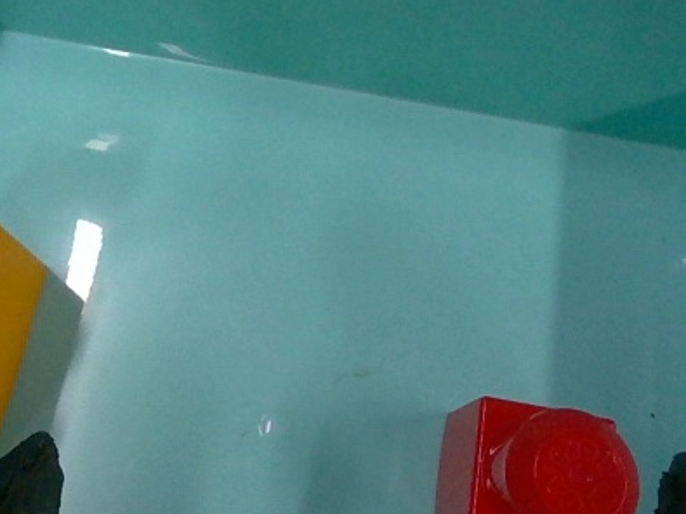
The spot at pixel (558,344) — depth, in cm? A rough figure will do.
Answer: Approx. 20 centimeters.
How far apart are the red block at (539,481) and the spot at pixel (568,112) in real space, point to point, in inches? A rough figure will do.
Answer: Approx. 4 inches.
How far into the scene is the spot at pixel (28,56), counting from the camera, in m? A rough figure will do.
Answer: Approx. 0.21 meters.
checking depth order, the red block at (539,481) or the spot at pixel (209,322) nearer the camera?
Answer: The red block at (539,481).
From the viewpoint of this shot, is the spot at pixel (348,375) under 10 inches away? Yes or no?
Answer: Yes.
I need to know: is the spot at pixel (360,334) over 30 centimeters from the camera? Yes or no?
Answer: No.
